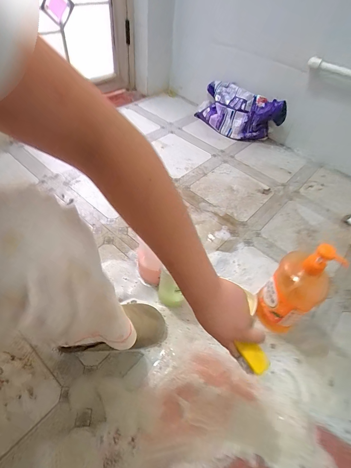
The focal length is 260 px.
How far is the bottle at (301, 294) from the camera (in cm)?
55.0
